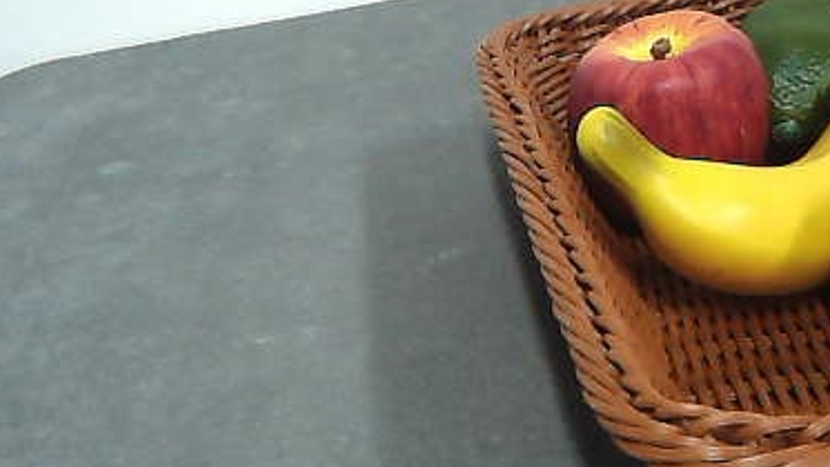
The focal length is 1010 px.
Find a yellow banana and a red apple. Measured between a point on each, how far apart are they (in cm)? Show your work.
Yellow banana: at (744, 230), depth ≈ 29.5 cm
Red apple: at (684, 74), depth ≈ 33.0 cm
Difference in the image plane ≈ 5.4 cm
Depth difference = 33.0 - 29.5 = 3.5 cm
Distance = sqrt(difference in the image plane^2 + depth difference^2) = sqrt(5.4^2 + 3.5^2) = 6.4 cm
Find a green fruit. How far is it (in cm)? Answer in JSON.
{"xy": [808, 36], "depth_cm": 37.1}
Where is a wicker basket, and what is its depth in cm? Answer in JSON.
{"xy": [684, 352], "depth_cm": 31.1}
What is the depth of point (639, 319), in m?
0.311
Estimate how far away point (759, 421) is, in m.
0.205
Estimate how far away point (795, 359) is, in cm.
29.9
